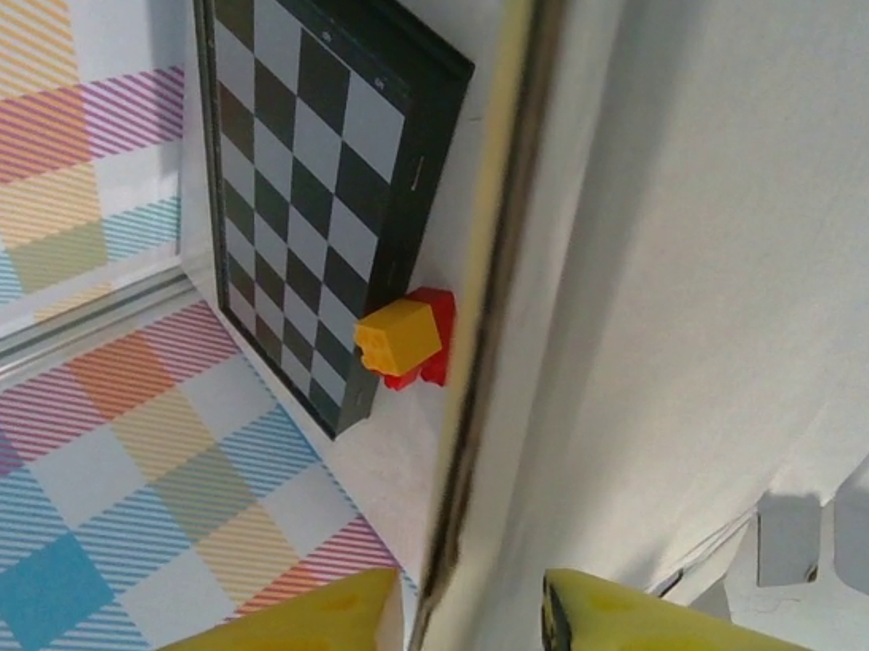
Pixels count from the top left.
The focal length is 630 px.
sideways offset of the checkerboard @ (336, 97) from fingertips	left by 3 inches
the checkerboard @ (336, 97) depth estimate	13 inches
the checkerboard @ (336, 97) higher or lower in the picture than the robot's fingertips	higher
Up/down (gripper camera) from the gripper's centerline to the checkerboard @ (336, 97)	up
